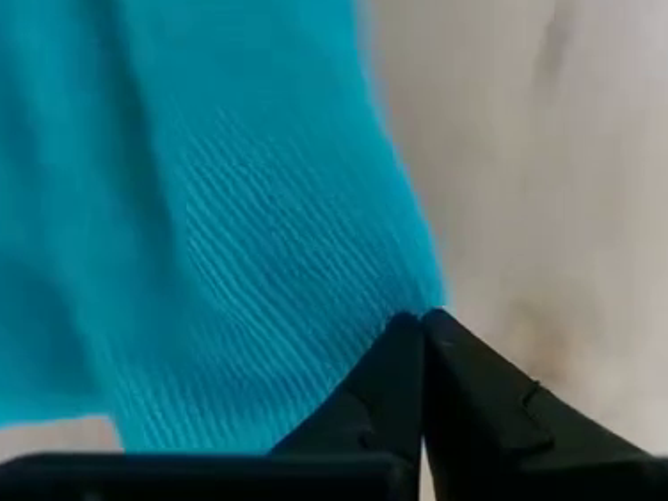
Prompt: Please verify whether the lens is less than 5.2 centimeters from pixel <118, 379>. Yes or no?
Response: No.

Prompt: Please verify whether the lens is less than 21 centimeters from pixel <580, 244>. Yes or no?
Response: Yes.

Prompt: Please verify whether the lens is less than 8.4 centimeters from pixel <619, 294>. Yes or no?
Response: No.

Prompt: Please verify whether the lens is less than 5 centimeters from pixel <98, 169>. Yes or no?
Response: No.

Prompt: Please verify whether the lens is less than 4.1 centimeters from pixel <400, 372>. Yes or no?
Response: No.

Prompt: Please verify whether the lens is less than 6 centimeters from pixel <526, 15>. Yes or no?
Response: No.

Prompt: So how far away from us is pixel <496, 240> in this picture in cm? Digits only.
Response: 14.1

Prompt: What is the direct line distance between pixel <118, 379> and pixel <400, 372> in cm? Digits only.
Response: 7.8

